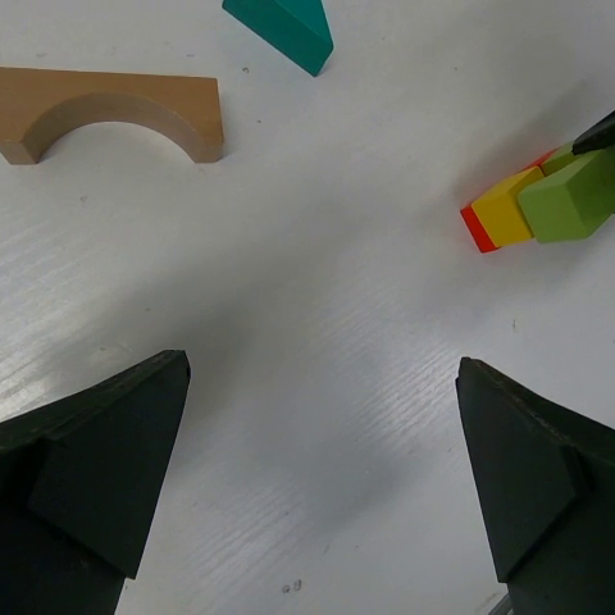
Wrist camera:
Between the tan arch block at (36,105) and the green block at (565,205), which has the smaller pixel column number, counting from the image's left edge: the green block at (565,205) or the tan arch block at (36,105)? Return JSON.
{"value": "the tan arch block"}
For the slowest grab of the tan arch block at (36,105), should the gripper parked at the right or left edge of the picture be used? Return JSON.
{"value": "right"}
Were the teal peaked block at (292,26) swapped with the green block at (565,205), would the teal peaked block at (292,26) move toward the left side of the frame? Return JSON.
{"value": "no"}
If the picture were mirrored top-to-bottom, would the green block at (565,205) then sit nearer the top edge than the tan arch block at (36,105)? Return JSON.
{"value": "yes"}
